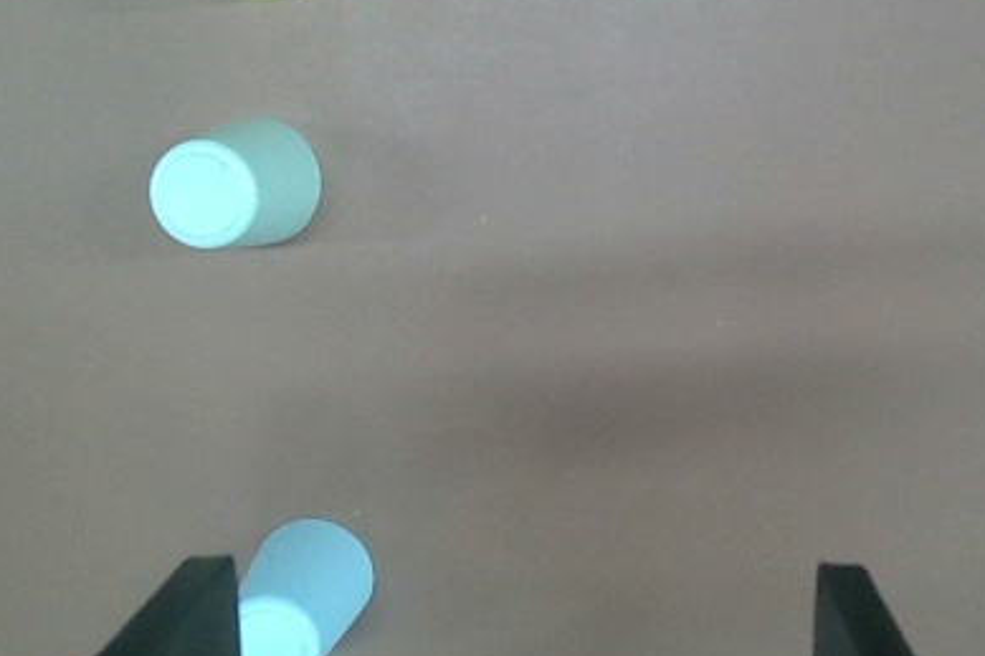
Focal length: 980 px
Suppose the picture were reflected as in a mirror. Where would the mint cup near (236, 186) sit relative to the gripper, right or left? right
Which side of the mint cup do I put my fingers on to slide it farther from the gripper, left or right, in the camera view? right
